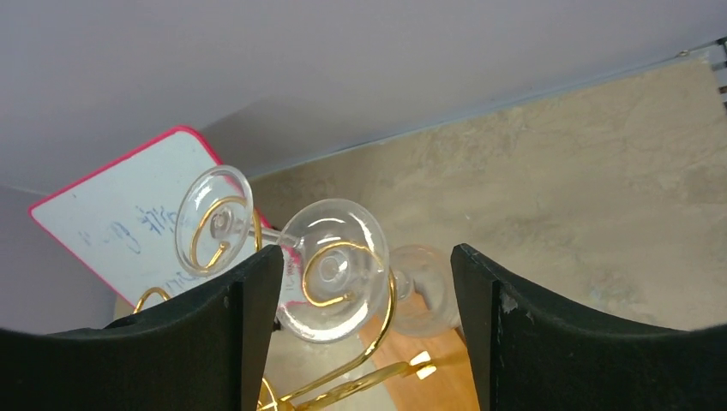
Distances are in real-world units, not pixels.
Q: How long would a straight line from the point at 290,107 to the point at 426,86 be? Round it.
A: ~18 centimetres
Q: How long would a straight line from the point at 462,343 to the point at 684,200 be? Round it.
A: ~29 centimetres
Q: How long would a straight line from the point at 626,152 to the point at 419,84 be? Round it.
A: ~26 centimetres
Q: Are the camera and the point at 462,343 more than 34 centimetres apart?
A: yes
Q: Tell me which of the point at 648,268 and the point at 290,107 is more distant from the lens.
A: the point at 290,107
